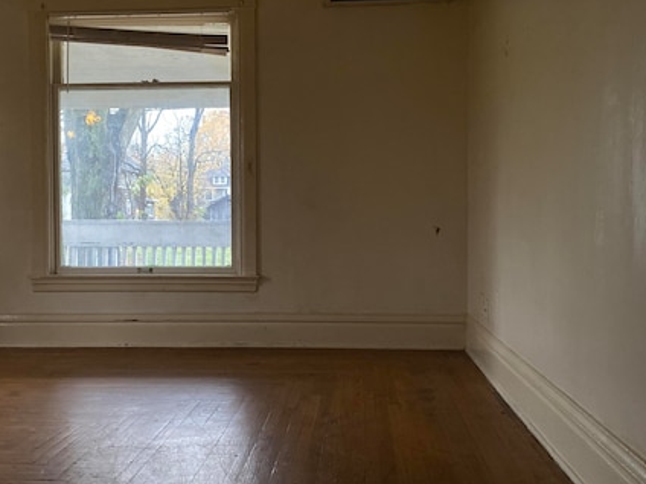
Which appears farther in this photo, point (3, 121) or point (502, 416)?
point (3, 121)

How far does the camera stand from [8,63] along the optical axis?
14.3ft

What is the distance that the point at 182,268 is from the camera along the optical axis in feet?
14.3

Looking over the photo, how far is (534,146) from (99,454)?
6.55 feet

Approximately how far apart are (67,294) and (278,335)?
148 cm

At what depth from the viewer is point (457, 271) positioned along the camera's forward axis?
167 inches

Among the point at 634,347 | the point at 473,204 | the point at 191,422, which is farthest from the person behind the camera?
the point at 473,204

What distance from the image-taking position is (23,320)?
172 inches

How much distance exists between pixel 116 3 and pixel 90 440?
3.11 metres

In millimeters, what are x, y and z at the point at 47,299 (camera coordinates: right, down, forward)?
(-1893, 394, 4362)

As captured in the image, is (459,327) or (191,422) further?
(459,327)

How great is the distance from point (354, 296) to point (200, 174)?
133cm

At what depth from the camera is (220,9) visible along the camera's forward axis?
14.1ft

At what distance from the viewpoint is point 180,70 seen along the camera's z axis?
4.39 meters

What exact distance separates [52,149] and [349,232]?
83.0 inches

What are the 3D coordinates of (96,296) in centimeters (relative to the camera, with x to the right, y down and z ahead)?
(-156, 37, 437)

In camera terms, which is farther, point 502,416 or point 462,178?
point 462,178

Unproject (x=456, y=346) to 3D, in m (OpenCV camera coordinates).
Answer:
(0.87, 0.68, 4.20)

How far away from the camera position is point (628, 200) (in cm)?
167

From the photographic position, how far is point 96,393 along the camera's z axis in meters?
3.06

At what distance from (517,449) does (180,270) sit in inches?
108

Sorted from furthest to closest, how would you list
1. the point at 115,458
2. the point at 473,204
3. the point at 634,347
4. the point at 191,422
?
the point at 473,204, the point at 191,422, the point at 115,458, the point at 634,347

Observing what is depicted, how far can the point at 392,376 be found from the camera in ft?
11.3
